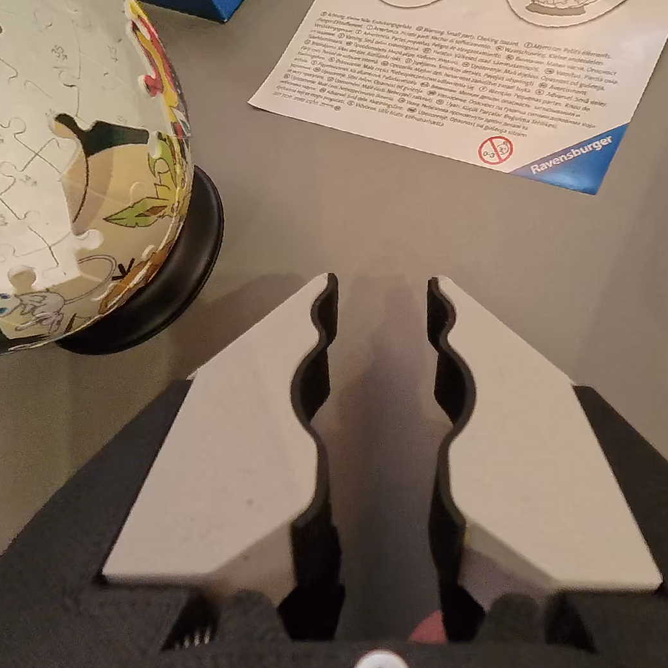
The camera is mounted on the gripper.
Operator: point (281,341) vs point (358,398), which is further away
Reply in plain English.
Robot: Of the pair point (281,341) and point (358,398), the one farther out is point (358,398).
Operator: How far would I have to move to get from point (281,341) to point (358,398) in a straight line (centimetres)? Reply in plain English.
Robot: From point (281,341) to point (358,398) it is 6.4 cm.
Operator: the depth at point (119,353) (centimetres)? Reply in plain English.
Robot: The distance between the lens and point (119,353) is 20.5 cm.
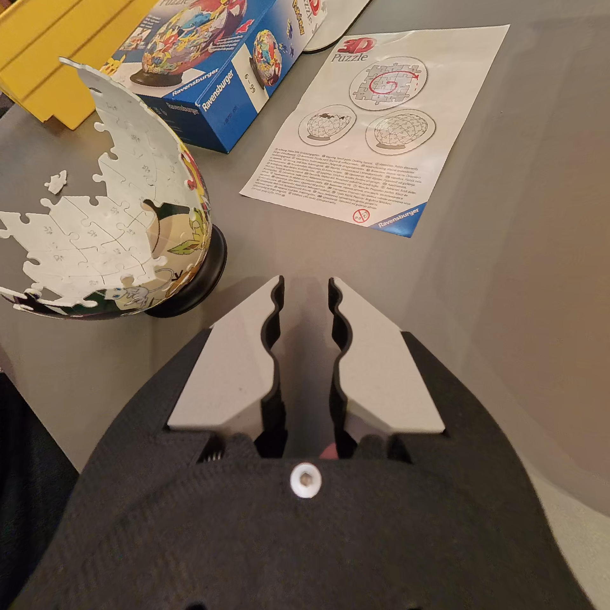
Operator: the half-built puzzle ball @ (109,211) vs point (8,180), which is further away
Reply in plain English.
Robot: Of the pair the half-built puzzle ball @ (109,211) and point (8,180), the one farther out is point (8,180).
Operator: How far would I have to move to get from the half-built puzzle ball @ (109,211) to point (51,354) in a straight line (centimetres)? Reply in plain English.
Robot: From the half-built puzzle ball @ (109,211) to point (51,354) it is 13.3 cm.
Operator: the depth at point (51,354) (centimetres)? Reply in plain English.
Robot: The distance between the lens and point (51,354) is 22.0 cm.
